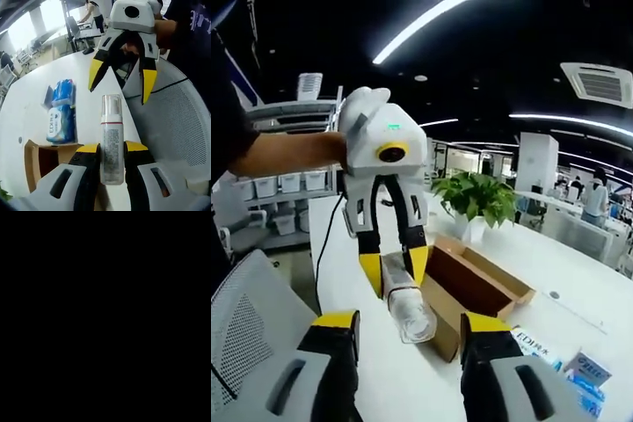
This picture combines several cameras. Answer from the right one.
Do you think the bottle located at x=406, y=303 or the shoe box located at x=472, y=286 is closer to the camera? the bottle
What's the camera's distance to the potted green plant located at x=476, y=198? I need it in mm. ~719 mm
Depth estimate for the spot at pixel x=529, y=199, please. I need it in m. ~4.133 m
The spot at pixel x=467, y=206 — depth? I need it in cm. ~66.6 cm
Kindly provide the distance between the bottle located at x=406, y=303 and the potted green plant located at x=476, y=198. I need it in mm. ~648 mm
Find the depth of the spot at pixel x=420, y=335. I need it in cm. ~10.7 cm
